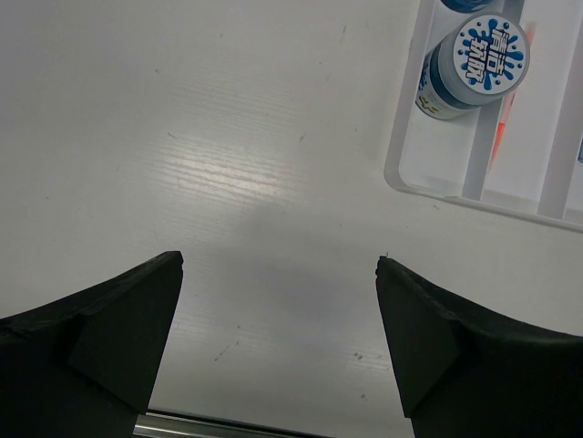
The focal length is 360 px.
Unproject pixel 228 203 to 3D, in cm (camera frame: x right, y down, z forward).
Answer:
(-5.7, -1.7, 32.2)

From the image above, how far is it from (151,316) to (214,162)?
219mm

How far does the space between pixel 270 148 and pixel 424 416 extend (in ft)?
0.868

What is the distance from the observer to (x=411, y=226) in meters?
0.339

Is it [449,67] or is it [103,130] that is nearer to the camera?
[449,67]

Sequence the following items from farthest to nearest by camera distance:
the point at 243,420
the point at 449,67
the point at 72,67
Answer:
the point at 243,420, the point at 72,67, the point at 449,67

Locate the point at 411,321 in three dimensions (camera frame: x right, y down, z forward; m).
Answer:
(0.035, 0.029, 0.103)

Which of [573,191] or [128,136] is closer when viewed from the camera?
[128,136]

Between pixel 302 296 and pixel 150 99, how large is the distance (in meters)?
0.222

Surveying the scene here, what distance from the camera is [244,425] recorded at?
0.335 metres

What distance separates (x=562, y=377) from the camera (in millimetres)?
49

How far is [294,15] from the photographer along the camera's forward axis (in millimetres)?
320

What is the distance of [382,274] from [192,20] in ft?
0.952

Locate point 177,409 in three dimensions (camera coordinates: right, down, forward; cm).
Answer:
(-10.6, 17.3, 32.9)

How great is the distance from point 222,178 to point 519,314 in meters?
0.319

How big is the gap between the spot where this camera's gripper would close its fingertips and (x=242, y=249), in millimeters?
181

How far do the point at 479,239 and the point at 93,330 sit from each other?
347mm

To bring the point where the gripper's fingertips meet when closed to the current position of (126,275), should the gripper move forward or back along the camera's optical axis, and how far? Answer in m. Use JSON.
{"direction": "back", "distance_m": 0.036}

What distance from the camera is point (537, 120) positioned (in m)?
0.341

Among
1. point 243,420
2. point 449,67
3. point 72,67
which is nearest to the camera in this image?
point 449,67

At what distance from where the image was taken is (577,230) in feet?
1.152

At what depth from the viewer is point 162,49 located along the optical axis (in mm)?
311

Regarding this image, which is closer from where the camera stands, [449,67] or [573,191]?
[449,67]

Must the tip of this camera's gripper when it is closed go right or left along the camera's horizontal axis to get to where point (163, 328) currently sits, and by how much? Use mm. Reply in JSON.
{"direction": "left", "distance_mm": 40}

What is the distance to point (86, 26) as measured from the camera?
0.999ft

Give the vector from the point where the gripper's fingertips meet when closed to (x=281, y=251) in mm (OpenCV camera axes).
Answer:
(-3, 10, 179)

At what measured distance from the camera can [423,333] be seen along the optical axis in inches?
3.71
